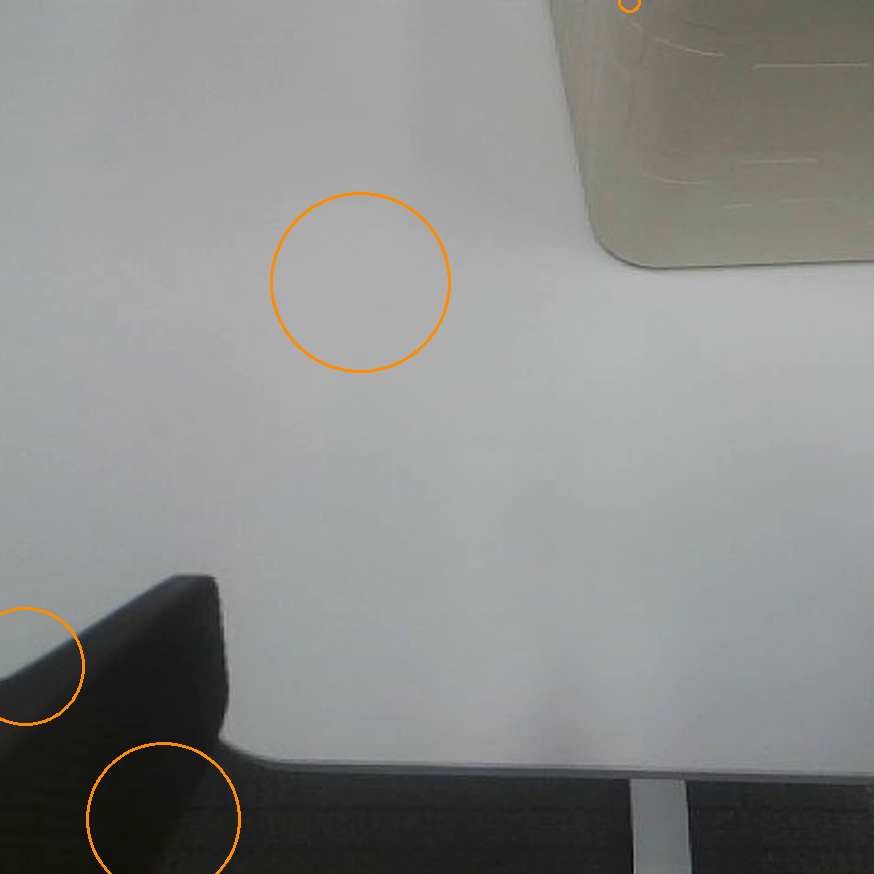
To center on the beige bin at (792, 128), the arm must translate right.
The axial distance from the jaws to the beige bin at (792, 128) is 29 centimetres.
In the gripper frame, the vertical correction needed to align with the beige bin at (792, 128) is 4 centimetres up.
